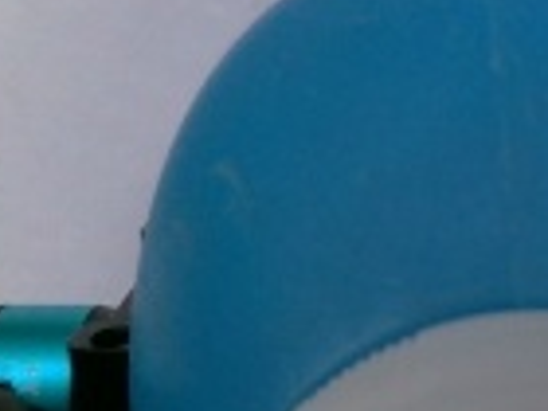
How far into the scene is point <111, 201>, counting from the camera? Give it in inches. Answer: The estimated depth of point <111, 201> from the camera is 9.0 in.
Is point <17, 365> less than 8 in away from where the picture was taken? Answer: yes
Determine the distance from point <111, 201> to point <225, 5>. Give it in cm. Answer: Point <225, 5> lies at a distance from point <111, 201> of about 5.8 cm.
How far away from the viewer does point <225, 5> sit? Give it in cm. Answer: Point <225, 5> appears at a camera distance of 21.6 cm.
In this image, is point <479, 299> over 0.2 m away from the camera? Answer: no
